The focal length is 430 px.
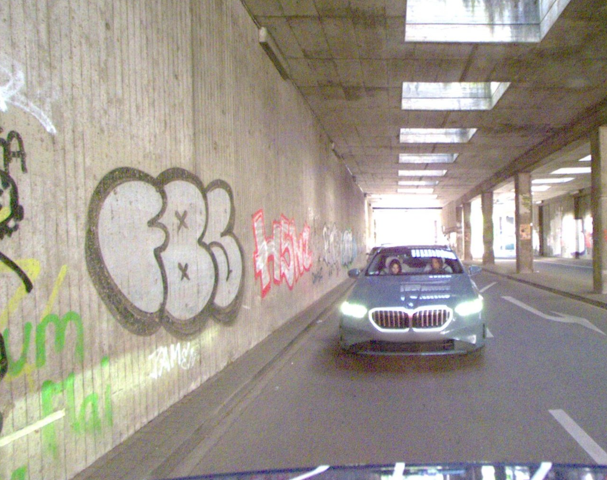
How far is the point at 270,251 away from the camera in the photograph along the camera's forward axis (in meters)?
7.62

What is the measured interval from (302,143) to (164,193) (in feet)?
21.0

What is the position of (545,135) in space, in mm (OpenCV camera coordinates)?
(7371, -3214, 11922)

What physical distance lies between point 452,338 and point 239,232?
10.4ft

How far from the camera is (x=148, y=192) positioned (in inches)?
164

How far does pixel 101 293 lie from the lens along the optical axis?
11.6 feet

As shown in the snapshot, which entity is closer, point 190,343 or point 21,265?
point 21,265

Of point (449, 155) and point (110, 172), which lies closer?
point (110, 172)

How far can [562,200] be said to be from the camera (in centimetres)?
3079

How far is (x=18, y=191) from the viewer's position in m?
2.90

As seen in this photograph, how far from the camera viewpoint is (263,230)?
23.7ft

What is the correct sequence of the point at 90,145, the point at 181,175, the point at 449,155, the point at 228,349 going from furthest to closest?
the point at 449,155 → the point at 228,349 → the point at 181,175 → the point at 90,145

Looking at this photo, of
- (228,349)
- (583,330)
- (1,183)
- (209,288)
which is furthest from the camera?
(583,330)

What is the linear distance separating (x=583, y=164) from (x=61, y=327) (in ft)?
64.7

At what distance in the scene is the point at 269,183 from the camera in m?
7.67

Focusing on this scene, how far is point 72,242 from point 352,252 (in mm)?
17788

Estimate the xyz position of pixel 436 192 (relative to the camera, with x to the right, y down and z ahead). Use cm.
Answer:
(908, -321, 2796)

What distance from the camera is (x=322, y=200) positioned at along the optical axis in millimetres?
12699

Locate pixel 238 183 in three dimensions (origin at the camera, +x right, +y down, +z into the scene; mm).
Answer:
(-800, -761, 6202)

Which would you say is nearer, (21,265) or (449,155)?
(21,265)

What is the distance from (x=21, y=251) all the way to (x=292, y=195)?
263 inches

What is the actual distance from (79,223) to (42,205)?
0.34 meters

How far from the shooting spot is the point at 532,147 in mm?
13574
